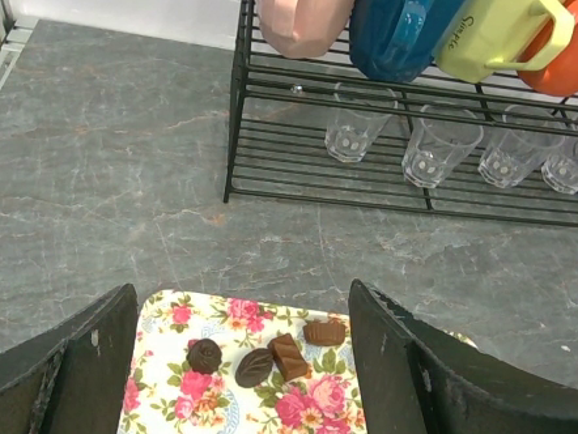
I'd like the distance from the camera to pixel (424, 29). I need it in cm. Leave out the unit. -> 37.1
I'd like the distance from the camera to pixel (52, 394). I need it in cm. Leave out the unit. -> 8.0
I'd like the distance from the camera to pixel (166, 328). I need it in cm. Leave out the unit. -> 42.2
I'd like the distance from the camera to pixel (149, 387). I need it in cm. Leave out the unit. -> 39.1
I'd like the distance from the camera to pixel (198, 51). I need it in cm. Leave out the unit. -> 64.1
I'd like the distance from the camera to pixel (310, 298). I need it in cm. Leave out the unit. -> 46.9
